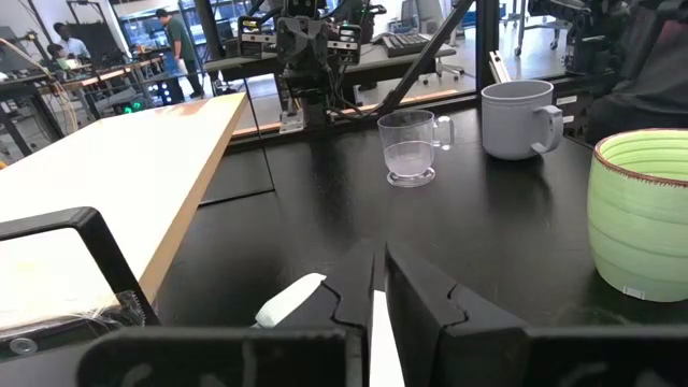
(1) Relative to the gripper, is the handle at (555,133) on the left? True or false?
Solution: false
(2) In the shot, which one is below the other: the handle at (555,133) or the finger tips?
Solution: The finger tips appear below the handle at (555,133) in the shot.
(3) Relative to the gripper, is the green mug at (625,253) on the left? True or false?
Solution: false
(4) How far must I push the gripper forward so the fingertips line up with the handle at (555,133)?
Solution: Around 31.9 cm forward.
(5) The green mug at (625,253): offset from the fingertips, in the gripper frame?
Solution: Move the gripper 17.9 cm right, 6.0 cm down and 11.1 cm forward.
